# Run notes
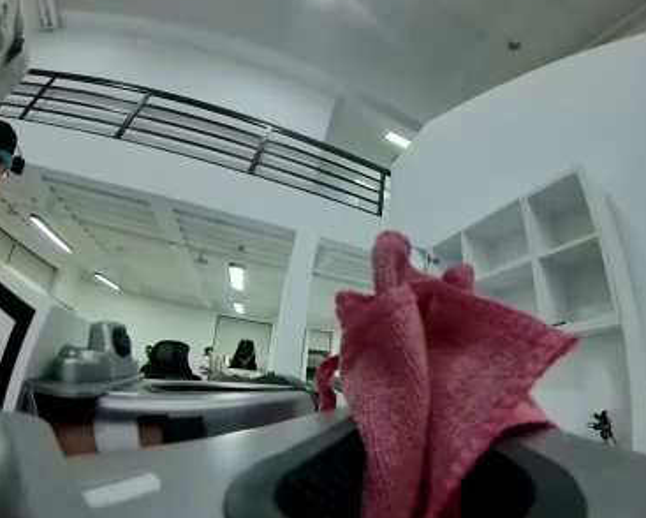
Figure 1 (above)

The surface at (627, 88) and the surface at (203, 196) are 317 cm apart.
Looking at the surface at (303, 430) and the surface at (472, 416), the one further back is the surface at (303, 430).
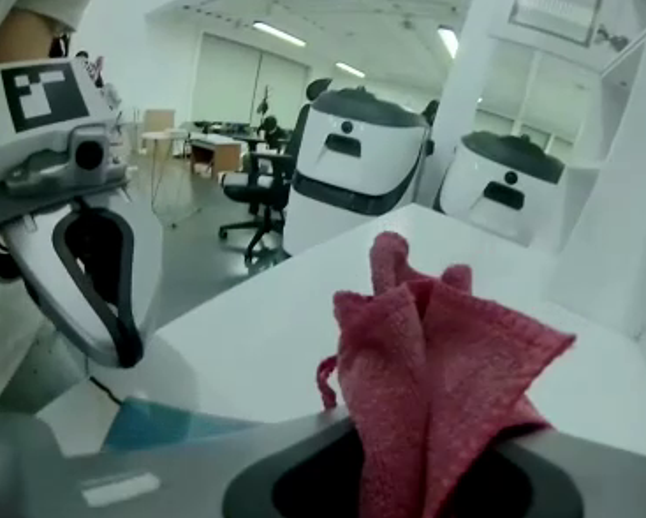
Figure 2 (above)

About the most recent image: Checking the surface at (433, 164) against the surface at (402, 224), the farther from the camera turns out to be the surface at (433, 164).
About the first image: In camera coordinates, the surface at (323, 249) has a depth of 315 cm.
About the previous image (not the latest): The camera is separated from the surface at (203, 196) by 256 cm.
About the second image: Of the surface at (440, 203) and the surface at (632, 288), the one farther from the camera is the surface at (440, 203).
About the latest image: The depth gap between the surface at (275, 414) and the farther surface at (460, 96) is 129 cm.
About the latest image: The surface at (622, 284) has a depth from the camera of 26 cm.
